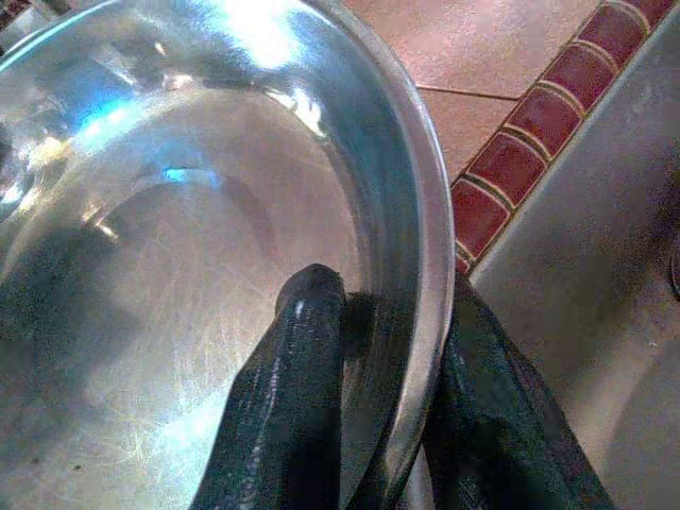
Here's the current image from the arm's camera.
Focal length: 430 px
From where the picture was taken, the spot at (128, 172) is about 15 cm away.
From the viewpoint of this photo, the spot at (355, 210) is 11 cm away.
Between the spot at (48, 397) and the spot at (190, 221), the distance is 7 cm.
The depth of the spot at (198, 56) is 14 cm.
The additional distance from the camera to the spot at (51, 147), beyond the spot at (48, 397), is 3 cm.
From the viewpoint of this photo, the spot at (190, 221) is 14 cm away.
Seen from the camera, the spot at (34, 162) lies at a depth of 15 cm.
